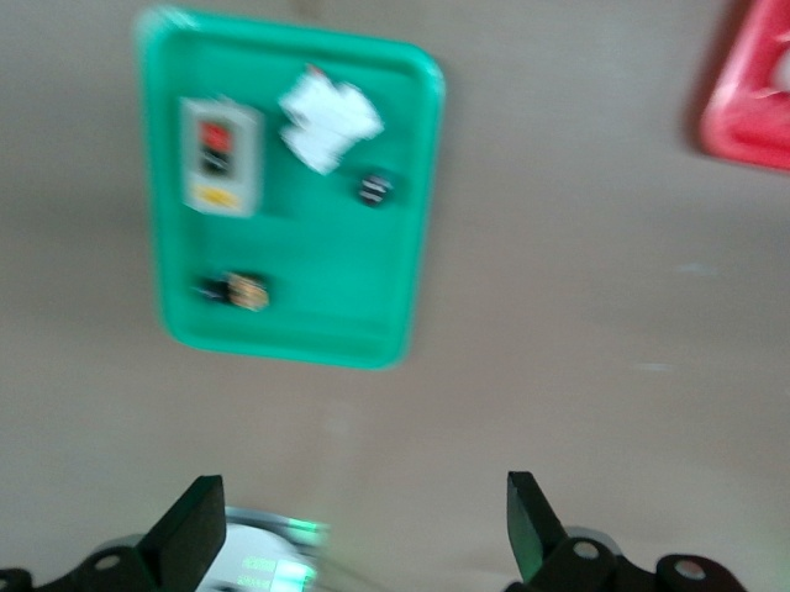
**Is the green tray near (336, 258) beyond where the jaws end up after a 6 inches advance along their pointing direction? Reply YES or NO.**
YES

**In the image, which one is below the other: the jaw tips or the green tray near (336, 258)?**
the jaw tips

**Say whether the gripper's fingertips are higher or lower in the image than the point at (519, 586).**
higher

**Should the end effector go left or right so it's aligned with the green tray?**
left

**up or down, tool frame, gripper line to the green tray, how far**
up 3.0 inches

